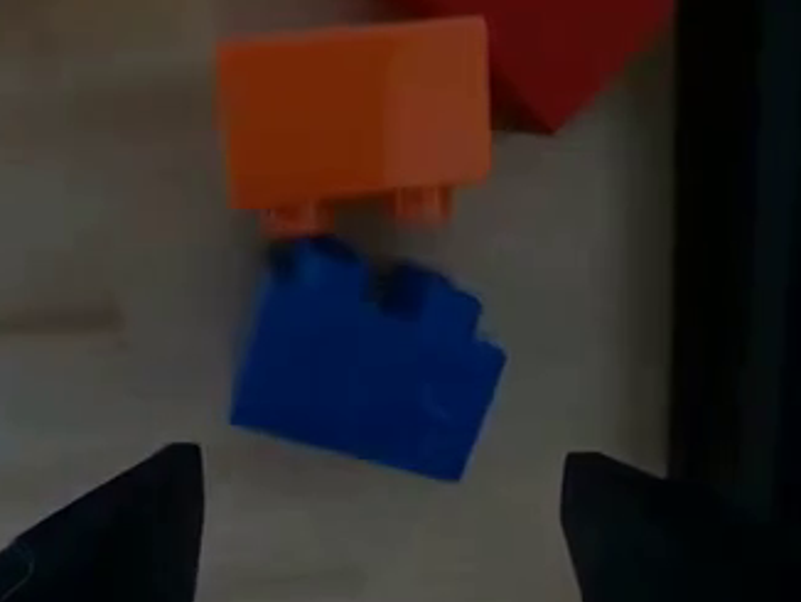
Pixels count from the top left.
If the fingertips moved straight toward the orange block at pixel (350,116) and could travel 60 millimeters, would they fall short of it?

no

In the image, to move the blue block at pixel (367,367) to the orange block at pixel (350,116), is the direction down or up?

up

